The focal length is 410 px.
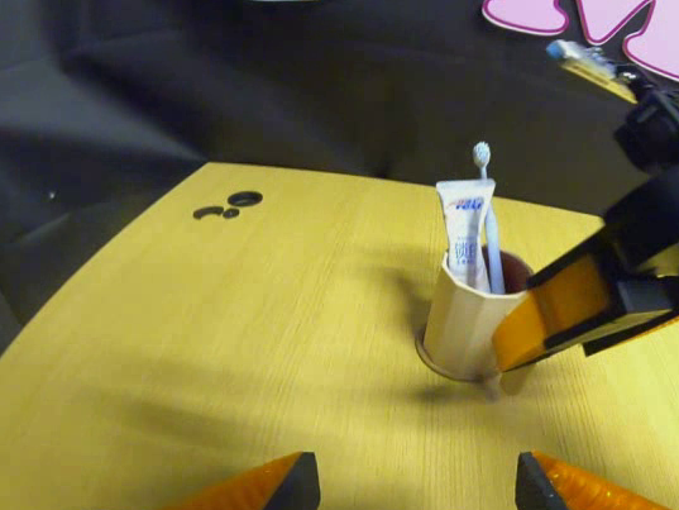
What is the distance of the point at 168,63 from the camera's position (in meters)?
0.523

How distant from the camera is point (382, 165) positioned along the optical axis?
2.101 feet

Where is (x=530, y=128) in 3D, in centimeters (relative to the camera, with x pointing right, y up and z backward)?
(27.8, 22.5, -53.6)

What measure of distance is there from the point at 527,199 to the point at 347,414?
51.4 cm

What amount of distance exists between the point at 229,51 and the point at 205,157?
0.731ft

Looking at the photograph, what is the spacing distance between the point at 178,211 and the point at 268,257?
18.4 centimetres

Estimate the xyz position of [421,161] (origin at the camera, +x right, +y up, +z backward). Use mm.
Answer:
(126, 172, -622)

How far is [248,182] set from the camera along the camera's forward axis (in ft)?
2.083

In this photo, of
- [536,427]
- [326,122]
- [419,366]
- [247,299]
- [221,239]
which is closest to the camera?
[536,427]

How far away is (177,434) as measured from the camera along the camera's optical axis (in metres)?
0.269

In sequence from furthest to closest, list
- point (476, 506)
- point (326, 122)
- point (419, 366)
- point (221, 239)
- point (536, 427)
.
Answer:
point (326, 122) → point (221, 239) → point (419, 366) → point (536, 427) → point (476, 506)

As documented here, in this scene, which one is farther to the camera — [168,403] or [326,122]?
[326,122]

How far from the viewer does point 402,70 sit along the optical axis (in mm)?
512

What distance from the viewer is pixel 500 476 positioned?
0.243 m

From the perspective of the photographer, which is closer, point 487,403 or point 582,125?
point 487,403

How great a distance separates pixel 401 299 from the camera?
0.423 metres

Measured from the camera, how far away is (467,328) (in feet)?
0.957

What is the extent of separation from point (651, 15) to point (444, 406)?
25.17 inches

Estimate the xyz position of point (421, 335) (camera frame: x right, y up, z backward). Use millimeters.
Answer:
(77, -88, -374)

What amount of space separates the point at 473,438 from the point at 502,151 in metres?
0.488

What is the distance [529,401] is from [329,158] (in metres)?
0.507

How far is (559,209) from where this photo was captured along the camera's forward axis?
0.630 metres

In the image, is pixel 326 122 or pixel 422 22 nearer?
pixel 422 22
